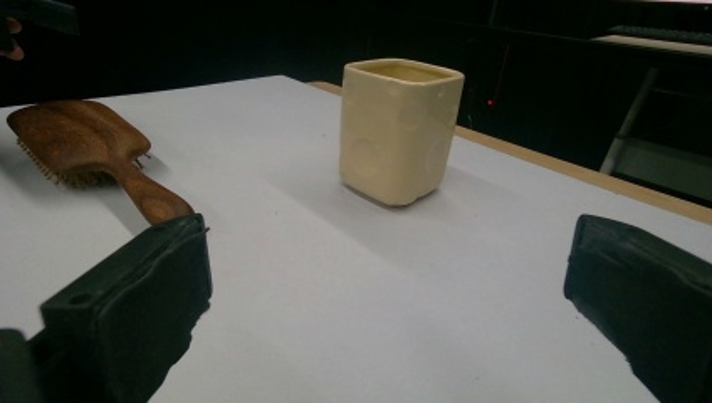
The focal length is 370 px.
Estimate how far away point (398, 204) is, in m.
0.315
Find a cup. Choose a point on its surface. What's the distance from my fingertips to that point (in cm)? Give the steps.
Where the fingertips would meet: at (384, 222), depth ≈ 11.2 cm
Cup: at (402, 93), depth ≈ 26.4 cm
Forward = object depth − fingertip depth = 26.4 − 11.2 = 15.2 cm
Right of the fingertips ≈ 2.5 cm
Down from the fingertips ≈ -8.5 cm
Total distance = √(forward² + right² + down²) = √(15.2² + 2.5² + (-8.5)²) = 17.6 cm
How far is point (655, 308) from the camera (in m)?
0.067
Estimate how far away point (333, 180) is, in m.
0.362
